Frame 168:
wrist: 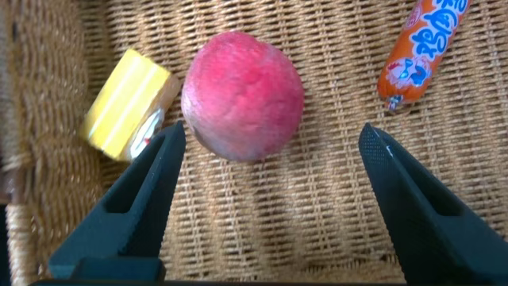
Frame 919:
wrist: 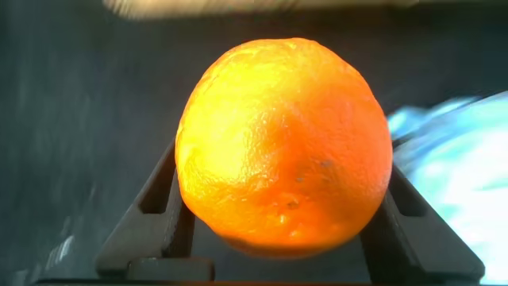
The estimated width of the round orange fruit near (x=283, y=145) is 6.2 cm.
